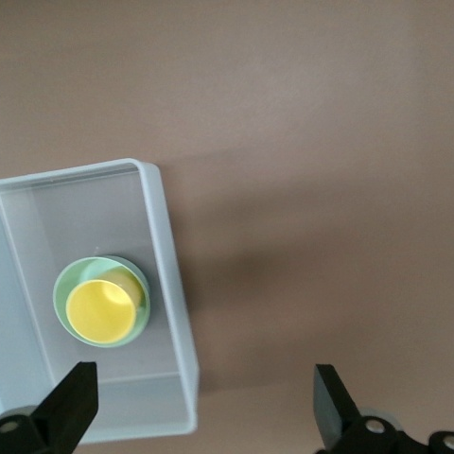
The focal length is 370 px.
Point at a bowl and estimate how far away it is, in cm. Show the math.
Location: (100, 267)
Opposite edges: (53, 302), (149, 302)
Apparent size = 149 − 53 = 96 px
Physical size ≈ 11.8 cm
Distance = focal length × physical size ÷ apparent size = 370 × 11.8 ÷ 96 = 45.5 cm
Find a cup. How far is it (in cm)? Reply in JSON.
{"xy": [100, 311], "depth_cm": 42.9}
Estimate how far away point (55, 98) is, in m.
0.439
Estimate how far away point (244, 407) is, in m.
0.542
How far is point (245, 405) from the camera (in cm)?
54.2
